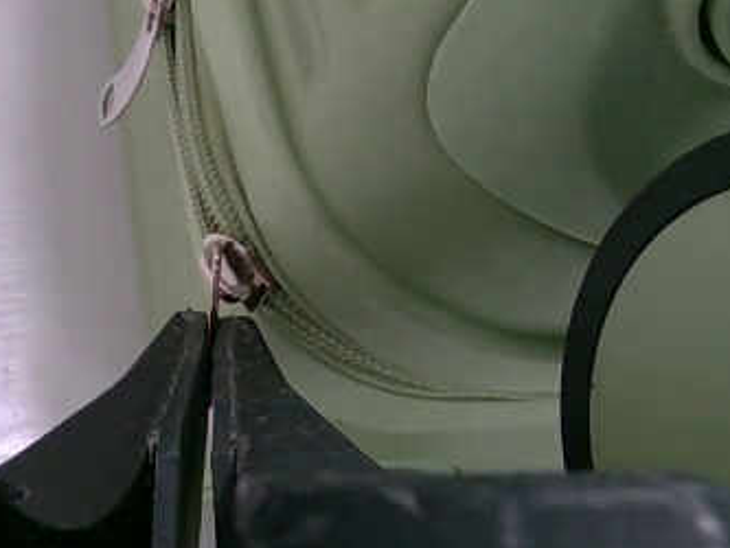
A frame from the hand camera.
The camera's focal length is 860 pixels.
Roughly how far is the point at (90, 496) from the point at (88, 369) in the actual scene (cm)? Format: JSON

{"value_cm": 19.4}

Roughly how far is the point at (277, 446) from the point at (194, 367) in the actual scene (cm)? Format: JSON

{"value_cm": 3.4}

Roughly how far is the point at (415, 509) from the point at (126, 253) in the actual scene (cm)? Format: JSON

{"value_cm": 25.9}

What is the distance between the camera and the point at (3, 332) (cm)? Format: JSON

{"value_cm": 24.9}

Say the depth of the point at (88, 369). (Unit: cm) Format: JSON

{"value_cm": 25.4}

